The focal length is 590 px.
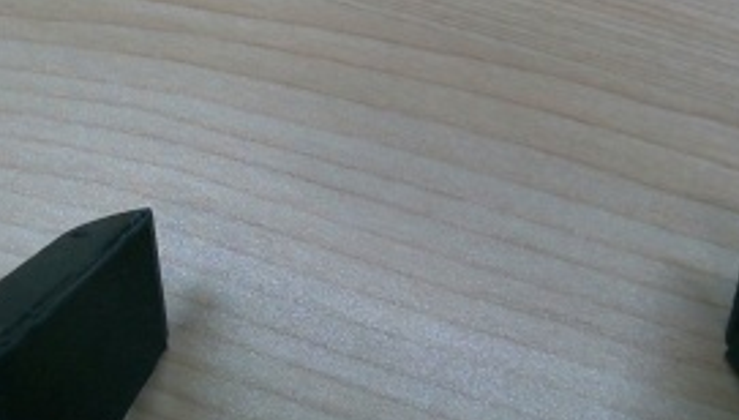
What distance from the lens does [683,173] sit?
0.11m

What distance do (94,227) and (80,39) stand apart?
67 millimetres

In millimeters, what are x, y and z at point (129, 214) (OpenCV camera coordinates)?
(-32, 1, 81)

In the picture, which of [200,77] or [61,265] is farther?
[200,77]

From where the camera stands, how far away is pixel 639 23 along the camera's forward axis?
12.4 centimetres

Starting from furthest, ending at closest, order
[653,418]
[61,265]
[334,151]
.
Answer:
[334,151]
[653,418]
[61,265]

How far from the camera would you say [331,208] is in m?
0.11

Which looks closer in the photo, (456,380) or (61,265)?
(61,265)

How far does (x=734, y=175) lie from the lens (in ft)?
0.35

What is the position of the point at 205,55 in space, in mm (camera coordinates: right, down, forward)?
(-34, -32, 125)

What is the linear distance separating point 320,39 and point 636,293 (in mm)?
79

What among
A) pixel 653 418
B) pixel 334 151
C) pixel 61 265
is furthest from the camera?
pixel 334 151

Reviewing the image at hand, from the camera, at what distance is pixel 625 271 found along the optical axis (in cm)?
10.1

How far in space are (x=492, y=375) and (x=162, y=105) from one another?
0.267 feet

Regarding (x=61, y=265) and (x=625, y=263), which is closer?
(x=61, y=265)

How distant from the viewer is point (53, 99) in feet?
0.40

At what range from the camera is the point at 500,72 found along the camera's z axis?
0.394 ft

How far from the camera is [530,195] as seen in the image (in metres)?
0.11

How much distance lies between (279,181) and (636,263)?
0.216 feet

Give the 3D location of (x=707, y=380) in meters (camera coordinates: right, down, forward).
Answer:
(0.054, 0.027, 0.093)

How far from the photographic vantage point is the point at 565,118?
0.376ft

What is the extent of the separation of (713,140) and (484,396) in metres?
0.07

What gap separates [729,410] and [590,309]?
0.03 m
